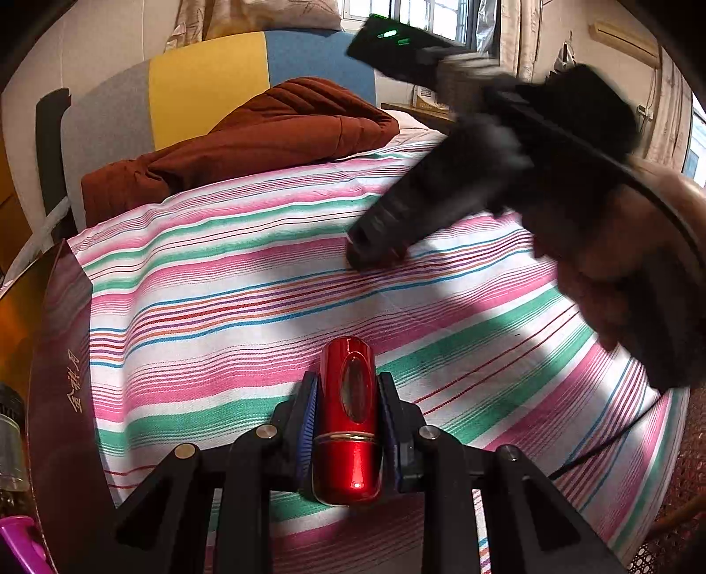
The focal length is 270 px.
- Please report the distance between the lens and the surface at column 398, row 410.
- Approximately 90 mm.
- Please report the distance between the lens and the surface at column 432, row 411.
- Approximately 117 mm.
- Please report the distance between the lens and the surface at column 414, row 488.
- Approximately 64 mm.
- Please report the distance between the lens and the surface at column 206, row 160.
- Approximately 272 mm.
